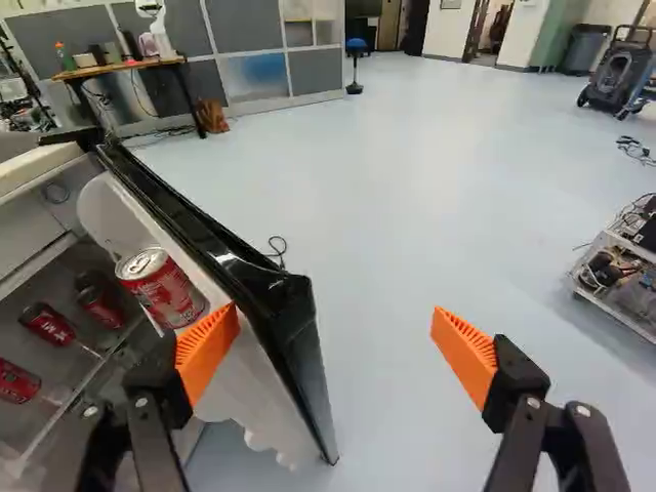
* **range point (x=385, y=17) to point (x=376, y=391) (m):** 9.7
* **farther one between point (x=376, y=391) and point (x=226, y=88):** point (x=226, y=88)
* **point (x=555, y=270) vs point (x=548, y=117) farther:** point (x=548, y=117)
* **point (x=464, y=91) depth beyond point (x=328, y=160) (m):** 1.8
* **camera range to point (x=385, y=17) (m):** 6.9
